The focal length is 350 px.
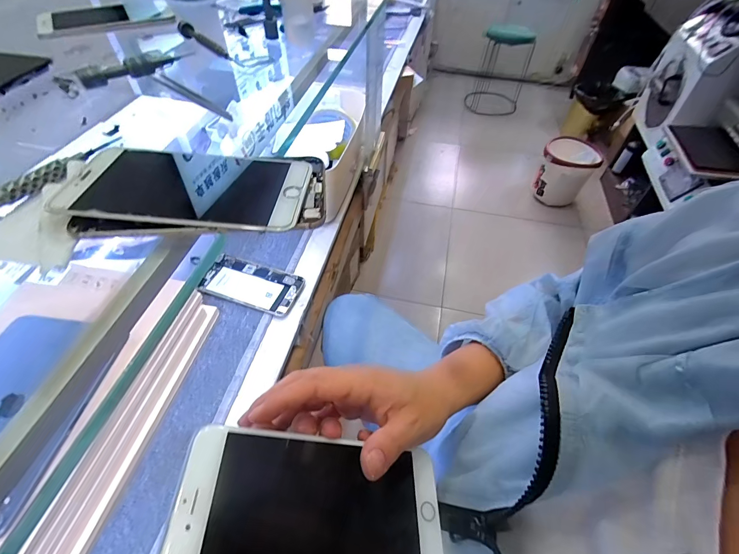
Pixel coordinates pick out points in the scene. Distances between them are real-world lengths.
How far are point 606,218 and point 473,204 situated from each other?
0.584 m

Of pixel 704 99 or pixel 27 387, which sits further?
pixel 704 99

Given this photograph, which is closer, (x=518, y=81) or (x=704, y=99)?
(x=704, y=99)

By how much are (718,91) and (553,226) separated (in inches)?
26.02

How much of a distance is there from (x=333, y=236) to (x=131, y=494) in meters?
0.438

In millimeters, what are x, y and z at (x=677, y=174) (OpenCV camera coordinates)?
(982, -328, 1120)

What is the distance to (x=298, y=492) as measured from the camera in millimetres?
289

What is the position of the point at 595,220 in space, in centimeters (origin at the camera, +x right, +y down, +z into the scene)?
(101.5, -25.3, 158.0)

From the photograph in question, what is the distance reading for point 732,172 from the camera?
1.014 m

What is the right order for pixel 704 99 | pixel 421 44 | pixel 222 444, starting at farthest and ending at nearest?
pixel 421 44 → pixel 704 99 → pixel 222 444

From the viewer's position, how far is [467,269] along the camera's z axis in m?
1.713

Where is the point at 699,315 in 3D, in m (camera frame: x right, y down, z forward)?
(0.154, 0.018, 0.164)

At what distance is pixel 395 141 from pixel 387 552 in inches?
72.70

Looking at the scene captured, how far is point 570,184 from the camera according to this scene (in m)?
1.569

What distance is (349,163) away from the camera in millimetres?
764

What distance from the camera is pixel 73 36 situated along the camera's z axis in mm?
410

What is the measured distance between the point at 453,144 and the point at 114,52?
1831mm

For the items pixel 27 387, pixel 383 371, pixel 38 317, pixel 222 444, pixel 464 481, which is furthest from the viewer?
pixel 38 317

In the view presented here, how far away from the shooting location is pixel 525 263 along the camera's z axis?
5.476 feet

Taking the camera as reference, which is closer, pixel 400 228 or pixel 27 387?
pixel 27 387

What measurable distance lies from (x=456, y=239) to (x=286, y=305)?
1.301 metres

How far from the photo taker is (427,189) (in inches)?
70.66

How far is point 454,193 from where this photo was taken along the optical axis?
5.940ft
